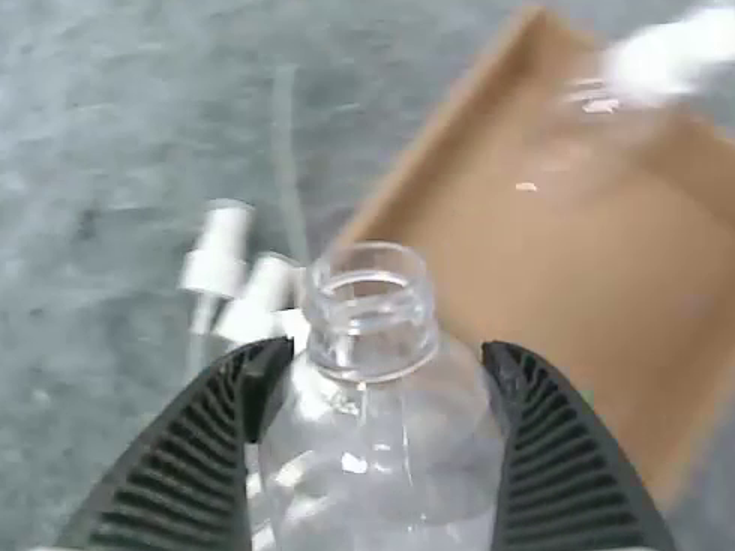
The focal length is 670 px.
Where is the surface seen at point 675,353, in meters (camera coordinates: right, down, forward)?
(0.170, 0.043, 0.366)

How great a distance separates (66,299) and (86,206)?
0.161ft

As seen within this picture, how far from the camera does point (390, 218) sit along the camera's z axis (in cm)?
35.3

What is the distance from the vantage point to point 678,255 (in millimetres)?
385

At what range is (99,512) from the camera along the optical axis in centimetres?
8.9

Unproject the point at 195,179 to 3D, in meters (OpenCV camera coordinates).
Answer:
(-0.091, -0.051, 0.365)

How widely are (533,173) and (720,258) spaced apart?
0.394 ft

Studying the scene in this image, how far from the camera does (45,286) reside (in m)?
0.351

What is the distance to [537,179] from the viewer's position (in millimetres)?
391

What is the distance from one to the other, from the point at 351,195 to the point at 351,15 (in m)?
0.112

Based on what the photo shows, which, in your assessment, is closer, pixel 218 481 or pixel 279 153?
pixel 218 481

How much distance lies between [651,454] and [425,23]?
268 mm

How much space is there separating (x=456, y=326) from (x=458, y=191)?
7.9 cm

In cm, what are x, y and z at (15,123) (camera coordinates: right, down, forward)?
(-18.5, -8.0, 36.9)

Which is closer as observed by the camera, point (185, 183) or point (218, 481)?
point (218, 481)

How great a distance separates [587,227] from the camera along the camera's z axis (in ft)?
1.268

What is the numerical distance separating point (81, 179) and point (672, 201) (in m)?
0.332

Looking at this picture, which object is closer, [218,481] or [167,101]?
[218,481]

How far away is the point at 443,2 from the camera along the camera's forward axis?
403 mm

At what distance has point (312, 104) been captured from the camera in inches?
14.94

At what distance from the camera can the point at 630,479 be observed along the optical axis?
9.2 centimetres
